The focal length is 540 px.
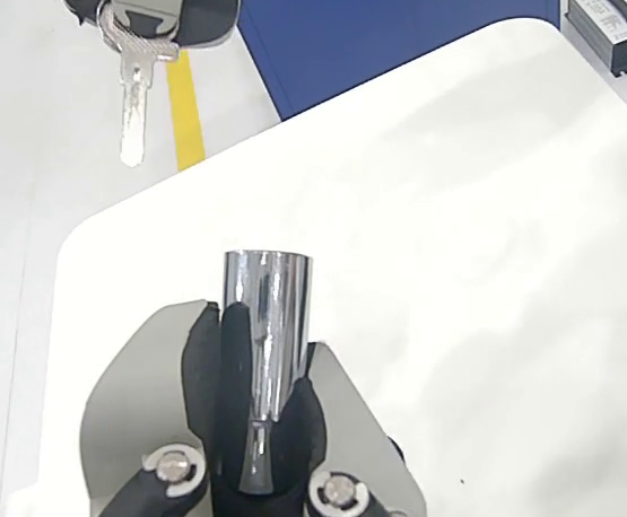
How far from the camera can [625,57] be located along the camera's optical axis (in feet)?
4.416

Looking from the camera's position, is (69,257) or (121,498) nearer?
(121,498)

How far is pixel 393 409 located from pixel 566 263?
16.9cm

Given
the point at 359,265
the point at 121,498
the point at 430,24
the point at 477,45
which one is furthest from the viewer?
the point at 430,24

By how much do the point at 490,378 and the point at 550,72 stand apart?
0.317 metres

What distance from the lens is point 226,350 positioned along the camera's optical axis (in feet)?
0.366

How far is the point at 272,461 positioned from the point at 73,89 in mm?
2637

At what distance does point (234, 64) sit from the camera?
6.596 feet

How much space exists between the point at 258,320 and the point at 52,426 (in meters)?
0.474

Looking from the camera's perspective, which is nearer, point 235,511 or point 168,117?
point 235,511

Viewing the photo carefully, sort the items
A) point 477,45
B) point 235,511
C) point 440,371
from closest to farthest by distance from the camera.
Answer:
point 235,511 < point 440,371 < point 477,45

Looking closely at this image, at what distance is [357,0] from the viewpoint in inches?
45.08

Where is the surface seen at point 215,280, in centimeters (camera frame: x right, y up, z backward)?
(-9.8, -2.2, -54.2)

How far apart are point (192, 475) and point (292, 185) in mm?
513

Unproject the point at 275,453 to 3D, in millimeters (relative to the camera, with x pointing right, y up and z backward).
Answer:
(-7, -39, -104)

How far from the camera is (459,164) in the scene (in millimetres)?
524

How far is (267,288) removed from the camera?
0.378ft

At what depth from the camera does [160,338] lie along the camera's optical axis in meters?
0.108

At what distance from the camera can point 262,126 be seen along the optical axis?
172.9 centimetres

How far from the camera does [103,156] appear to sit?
197.5 centimetres

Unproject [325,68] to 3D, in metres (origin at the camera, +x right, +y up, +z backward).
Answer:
(0.023, 0.398, -1.232)

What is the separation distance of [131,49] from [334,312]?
1.061 feet

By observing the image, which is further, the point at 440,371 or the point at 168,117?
the point at 168,117
